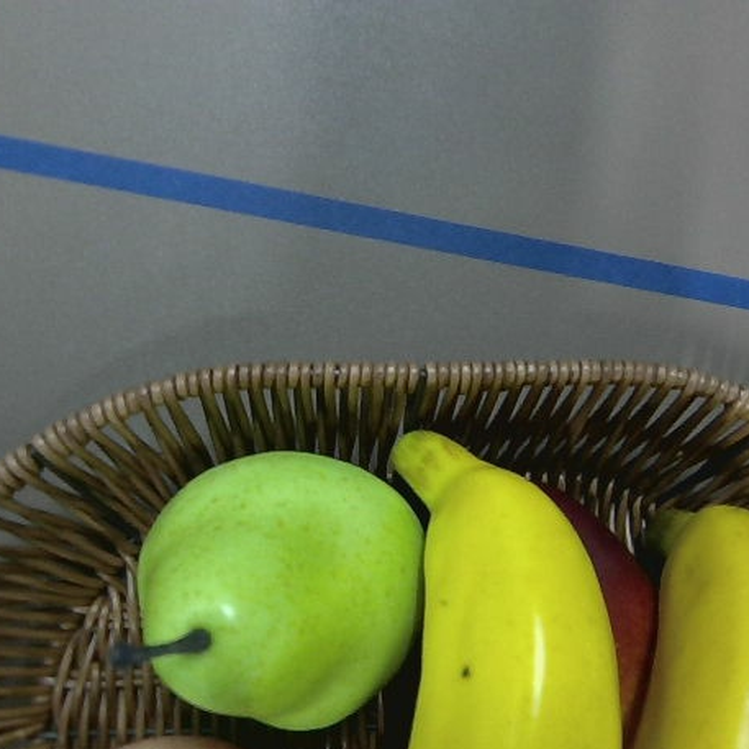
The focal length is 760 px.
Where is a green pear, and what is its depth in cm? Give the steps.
Pixel: (279, 564)
Edge pixels: (248, 717), (310, 455)
Size in pixels = sqrt((310 - 248)**2 + (717 - 455)**2) = 269 px
Real size ~ 6.3 cm
Distance = focal length * real size / size in pixels = 760 * 6.3 / 269 = 17.8 cm
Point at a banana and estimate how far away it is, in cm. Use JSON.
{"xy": [520, 684], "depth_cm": 14.1}
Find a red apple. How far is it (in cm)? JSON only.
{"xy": [628, 590], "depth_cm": 17.4}
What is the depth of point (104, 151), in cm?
23.2
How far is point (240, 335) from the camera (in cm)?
23.8
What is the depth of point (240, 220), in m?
0.237
